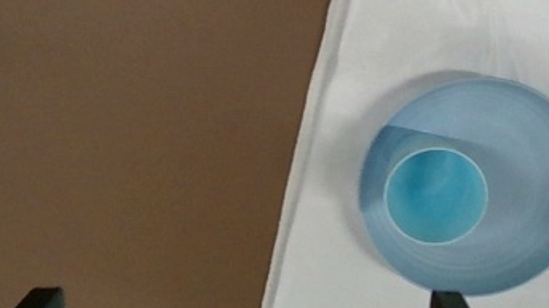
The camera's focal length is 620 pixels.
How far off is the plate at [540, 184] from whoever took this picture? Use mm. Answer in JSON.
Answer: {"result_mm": 540}
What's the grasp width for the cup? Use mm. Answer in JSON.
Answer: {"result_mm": 91}
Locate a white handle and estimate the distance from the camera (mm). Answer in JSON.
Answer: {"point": null, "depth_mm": null}
